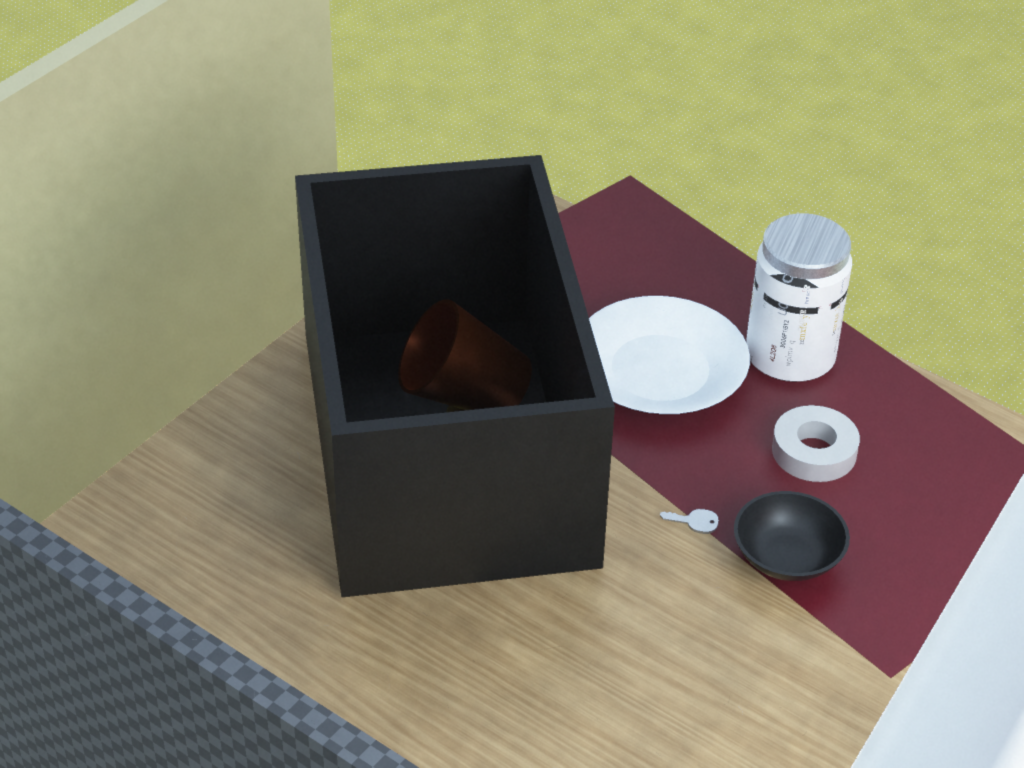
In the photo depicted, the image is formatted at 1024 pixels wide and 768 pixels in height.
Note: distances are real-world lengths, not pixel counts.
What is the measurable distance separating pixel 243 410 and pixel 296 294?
473 mm

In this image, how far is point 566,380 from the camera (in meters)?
1.568

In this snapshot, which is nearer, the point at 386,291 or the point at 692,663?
the point at 692,663

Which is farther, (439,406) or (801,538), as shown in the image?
(439,406)

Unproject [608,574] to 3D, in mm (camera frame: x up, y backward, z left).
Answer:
(-145, -1550, -73)

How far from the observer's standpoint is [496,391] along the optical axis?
1591mm

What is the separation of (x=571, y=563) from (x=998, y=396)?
157.2 centimetres

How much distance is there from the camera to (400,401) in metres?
1.680

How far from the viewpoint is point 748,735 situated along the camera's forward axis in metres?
1.441

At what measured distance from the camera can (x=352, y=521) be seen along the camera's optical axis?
58.00 inches

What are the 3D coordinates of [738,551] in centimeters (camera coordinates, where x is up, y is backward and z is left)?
(-12.9, -156.9, -17.4)

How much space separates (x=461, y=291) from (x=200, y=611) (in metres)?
0.375

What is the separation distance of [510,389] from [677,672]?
0.265 m

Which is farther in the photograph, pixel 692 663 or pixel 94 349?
pixel 94 349

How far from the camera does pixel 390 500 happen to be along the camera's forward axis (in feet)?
4.806

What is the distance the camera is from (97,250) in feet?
6.014

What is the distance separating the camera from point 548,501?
4.897 ft
